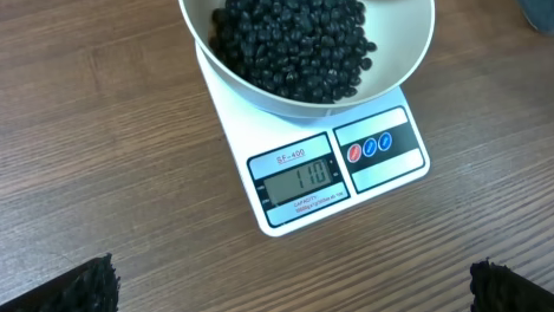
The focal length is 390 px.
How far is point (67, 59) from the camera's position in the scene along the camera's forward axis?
314 mm

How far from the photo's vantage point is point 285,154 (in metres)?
0.29

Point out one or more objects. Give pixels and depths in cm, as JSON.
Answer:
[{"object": "scale", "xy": [390, 163], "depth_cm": 30.7}, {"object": "white bowl", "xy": [404, 14], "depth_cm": 27.5}]

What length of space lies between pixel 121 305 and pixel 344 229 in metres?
0.17

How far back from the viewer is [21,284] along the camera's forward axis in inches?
10.67

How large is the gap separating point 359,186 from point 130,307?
18.8cm

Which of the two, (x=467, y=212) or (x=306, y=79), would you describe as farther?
(x=467, y=212)

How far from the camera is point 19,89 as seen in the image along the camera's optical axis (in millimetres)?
304

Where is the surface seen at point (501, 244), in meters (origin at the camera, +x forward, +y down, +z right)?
(0.322, 0.077, 0.196)

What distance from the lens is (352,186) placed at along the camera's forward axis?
30.0cm

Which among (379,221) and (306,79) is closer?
(306,79)

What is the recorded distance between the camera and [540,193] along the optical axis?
33.9cm

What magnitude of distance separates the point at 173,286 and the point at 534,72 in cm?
39.4

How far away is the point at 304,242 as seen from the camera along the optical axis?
0.30 meters

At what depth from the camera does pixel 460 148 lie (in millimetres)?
339

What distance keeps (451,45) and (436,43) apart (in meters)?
0.02

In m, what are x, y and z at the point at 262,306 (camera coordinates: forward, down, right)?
(0.286, 0.111, -0.010)

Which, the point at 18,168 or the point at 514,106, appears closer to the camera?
the point at 18,168
